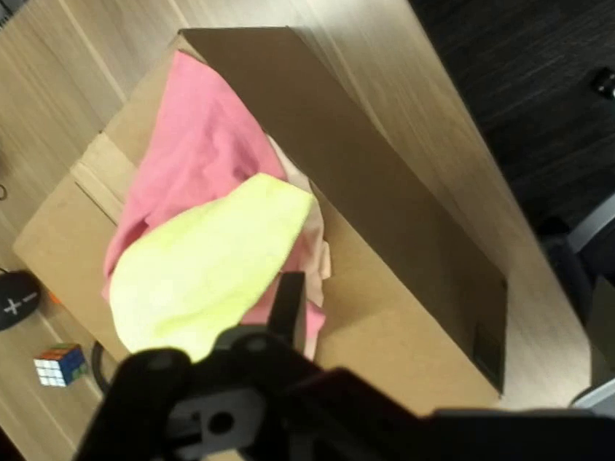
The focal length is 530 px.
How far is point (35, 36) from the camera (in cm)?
84.7
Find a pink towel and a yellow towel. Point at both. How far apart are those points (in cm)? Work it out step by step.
Pink towel: pixel (210, 148), depth ~ 46.2 cm
Yellow towel: pixel (197, 271), depth ~ 45.7 cm
Difference in the image plane ~ 10.6 cm
Depth difference = 46.2 - 45.7 = 0.5 cm
Total distance = sqrt(difference in the image plane**2 + depth difference**2) = sqrt(10.6**2 + 0.5**2) = 10.6 cm
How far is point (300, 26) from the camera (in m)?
0.715
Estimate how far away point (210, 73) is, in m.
0.483
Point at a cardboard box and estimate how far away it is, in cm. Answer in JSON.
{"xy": [414, 287], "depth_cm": 51.1}
